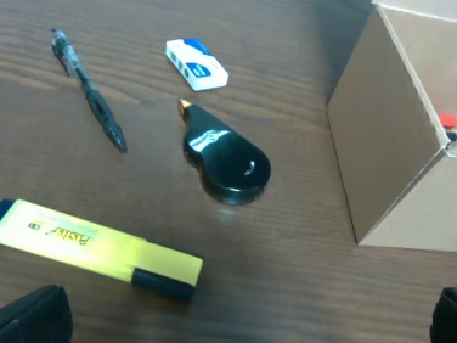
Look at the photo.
Give me the side offset to the highlighter at (24,225), measured from the fingertips. Report lengths in cm.

Best guess: 11.7 centimetres left.

Should the hand be moved left or right to match up with the pen at (63,49)?

That's left.

Along the approach direction, how far must the gripper still advance to reach the eraser at (201,69) (cm)?

The eraser at (201,69): 24.7 centimetres.

For the fingers to point straight at the eraser at (201,69), how much horizontal and vertical travel is needed (cm)?

The offset is 3.8 centimetres left and 0.5 centimetres up.

Would the pen at (63,49) remain out ahead of the end effector after it moves 20 centimetres forward? Answer yes or no.

yes

Along the gripper's forward direction, how far do the fingertips have left to the highlighter at (24,225) (cm)?

10.1 centimetres or so.

